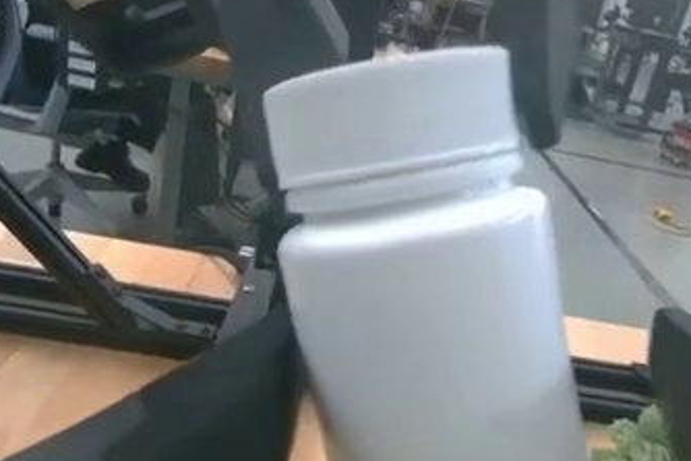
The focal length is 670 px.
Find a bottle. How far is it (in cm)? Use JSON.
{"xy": [421, 325], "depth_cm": 8.8}
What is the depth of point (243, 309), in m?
0.540
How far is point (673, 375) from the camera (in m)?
0.101
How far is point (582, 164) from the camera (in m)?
4.374
